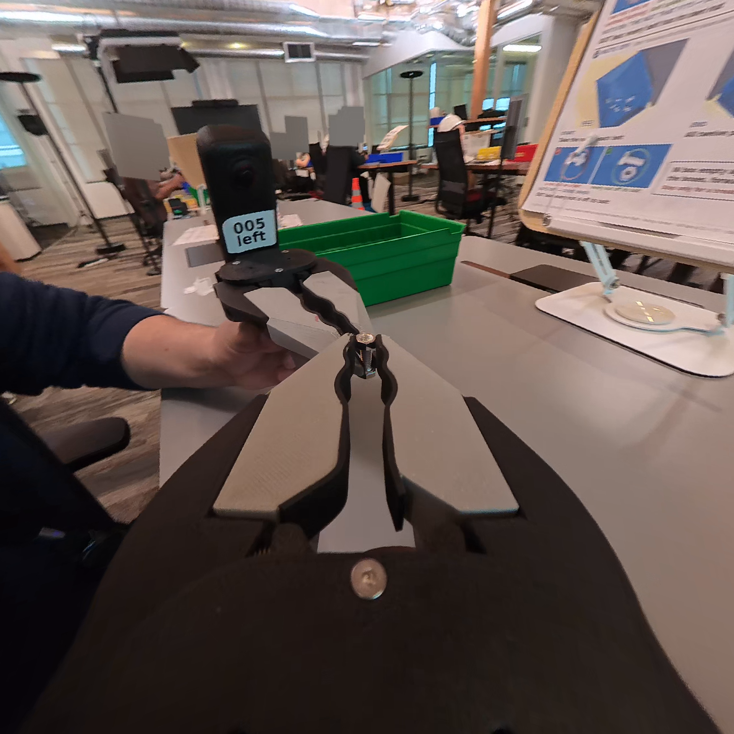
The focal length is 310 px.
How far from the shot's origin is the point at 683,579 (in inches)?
7.07

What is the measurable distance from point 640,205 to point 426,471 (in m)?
0.402

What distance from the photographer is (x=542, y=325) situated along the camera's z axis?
0.425 meters

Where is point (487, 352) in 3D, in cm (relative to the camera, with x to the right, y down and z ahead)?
(15.0, -1.8, 38.4)

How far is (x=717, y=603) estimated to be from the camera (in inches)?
6.69

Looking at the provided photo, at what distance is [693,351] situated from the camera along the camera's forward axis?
349 millimetres

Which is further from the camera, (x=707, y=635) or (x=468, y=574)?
(x=707, y=635)

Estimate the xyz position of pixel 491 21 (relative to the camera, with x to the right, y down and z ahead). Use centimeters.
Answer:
(195.3, -539.9, 481.9)

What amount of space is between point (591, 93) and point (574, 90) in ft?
0.085

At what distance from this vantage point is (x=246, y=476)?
70mm

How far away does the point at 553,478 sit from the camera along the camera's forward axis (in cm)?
7.1

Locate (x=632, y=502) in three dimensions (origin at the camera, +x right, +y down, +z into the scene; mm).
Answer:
(189, 96, 218)

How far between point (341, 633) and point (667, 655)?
8.62 inches

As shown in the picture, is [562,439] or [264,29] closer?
[562,439]

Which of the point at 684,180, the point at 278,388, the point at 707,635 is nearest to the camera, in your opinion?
the point at 278,388

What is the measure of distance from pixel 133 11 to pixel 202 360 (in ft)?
21.281

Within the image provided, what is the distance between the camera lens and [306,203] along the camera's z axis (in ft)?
5.134

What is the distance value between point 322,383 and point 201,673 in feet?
0.230

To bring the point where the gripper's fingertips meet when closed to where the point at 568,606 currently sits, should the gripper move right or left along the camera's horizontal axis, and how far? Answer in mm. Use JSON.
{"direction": "right", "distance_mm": 31}

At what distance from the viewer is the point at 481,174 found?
298.4cm

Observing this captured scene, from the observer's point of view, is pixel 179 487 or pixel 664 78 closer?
pixel 179 487

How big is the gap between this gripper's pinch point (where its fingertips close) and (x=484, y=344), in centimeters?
29.0

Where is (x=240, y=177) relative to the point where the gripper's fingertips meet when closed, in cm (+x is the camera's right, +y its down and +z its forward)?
(-8.3, -11.1, 5.1)

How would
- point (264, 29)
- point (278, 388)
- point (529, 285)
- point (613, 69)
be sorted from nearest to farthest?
point (278, 388) < point (613, 69) < point (529, 285) < point (264, 29)

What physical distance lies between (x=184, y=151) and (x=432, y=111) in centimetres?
501.4

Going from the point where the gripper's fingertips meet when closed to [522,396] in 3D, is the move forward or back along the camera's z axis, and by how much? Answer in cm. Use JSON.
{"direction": "forward", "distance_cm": 16.2}

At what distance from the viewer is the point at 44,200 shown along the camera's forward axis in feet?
16.221
